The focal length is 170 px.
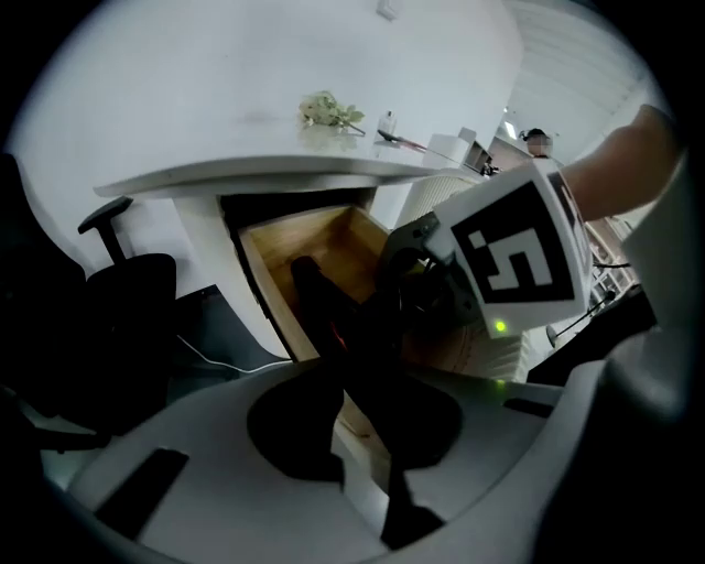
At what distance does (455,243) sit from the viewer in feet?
0.257

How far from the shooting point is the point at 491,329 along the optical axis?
3.13 inches

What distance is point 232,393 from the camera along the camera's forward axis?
2.14 inches

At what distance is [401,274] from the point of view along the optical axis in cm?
17.8

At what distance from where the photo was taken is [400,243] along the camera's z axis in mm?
155

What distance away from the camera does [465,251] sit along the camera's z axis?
75 millimetres

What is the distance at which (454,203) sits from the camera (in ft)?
0.224

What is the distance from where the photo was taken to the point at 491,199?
0.169 ft
